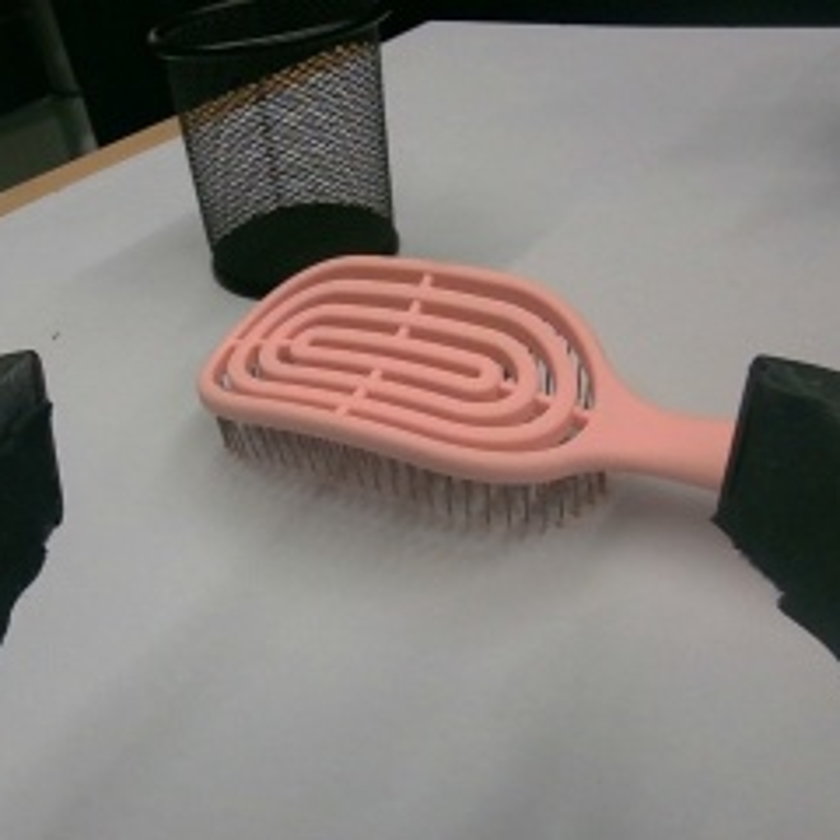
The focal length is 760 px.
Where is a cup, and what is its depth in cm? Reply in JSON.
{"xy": [271, 61], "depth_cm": 25.6}
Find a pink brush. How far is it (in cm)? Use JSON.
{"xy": [411, 376], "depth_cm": 19.9}
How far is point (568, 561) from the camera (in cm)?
18.4
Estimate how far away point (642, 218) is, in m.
0.326
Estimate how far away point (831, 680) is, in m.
0.151
